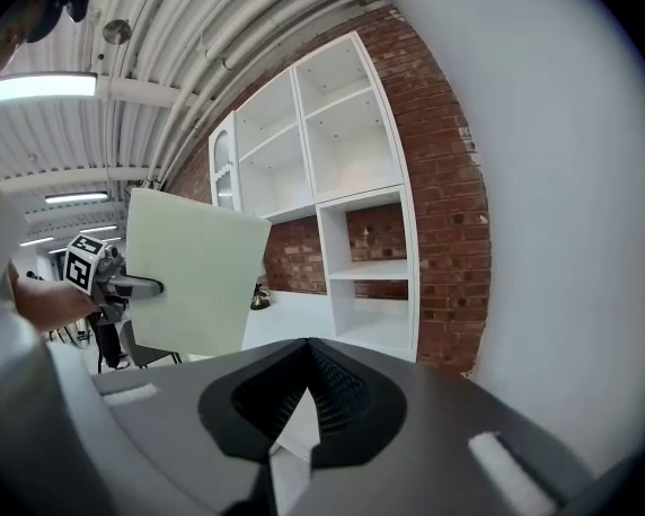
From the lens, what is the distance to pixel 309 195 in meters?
0.560

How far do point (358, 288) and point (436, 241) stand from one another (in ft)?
1.406

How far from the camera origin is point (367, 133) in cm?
62.6

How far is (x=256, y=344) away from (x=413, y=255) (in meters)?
0.654

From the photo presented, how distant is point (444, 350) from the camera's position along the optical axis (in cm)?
68.0

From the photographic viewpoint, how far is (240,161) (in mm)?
721

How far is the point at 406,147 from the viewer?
62.2 cm

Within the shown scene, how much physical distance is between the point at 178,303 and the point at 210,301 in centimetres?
5.9

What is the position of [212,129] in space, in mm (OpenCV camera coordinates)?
(-1112, -1341, 1300)

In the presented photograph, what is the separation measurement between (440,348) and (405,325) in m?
0.332

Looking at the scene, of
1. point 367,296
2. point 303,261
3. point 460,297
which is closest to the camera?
point 460,297

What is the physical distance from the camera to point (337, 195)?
51.2 centimetres

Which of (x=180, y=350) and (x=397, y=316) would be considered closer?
(x=180, y=350)

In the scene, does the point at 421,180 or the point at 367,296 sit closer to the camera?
the point at 421,180

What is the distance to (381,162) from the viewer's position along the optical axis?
2.063 ft

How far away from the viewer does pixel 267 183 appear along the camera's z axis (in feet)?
2.876

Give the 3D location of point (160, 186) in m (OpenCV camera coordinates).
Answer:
(-2.768, -1.250, 2.090)

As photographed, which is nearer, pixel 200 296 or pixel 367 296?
pixel 200 296

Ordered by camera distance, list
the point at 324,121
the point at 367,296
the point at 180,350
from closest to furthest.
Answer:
the point at 180,350
the point at 324,121
the point at 367,296

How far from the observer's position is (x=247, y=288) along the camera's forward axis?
0.299 metres

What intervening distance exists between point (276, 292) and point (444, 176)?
3.560ft

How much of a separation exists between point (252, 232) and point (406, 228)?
0.378m

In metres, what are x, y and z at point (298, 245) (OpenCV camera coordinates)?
(-0.145, -0.078, 1.012)
